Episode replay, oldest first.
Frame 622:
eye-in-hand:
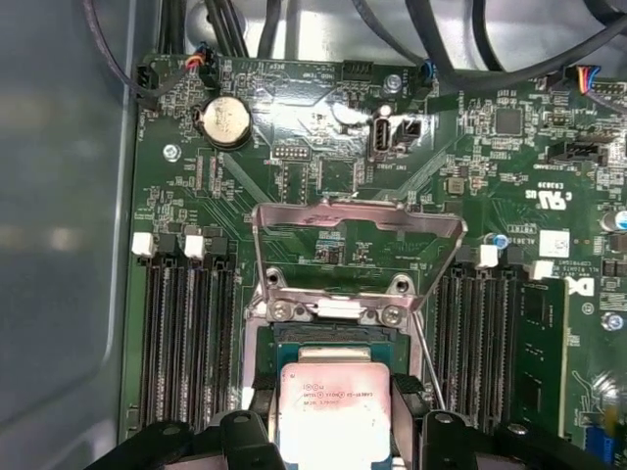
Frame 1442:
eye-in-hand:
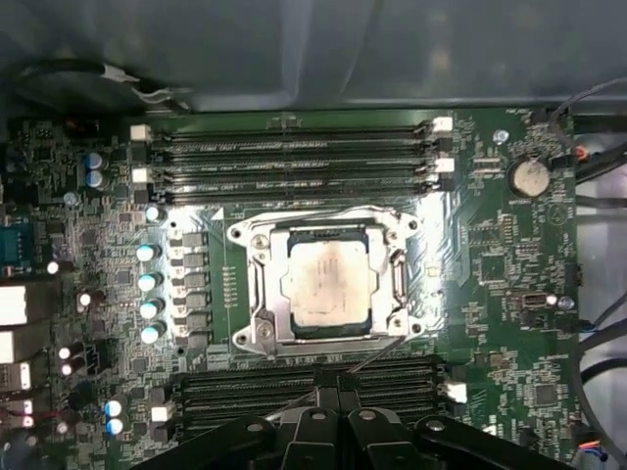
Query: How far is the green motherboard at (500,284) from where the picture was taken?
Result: roughly 0.217 meters
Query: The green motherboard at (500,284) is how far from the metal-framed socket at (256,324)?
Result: roughly 0.137 meters
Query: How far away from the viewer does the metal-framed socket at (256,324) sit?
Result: roughly 0.202 meters
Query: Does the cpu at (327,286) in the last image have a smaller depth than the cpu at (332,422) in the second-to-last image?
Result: no
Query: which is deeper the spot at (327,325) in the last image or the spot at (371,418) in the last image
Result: the spot at (327,325) in the last image
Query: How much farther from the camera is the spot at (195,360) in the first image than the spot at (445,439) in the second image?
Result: 0.066 meters
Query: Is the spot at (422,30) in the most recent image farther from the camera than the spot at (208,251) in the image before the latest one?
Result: no
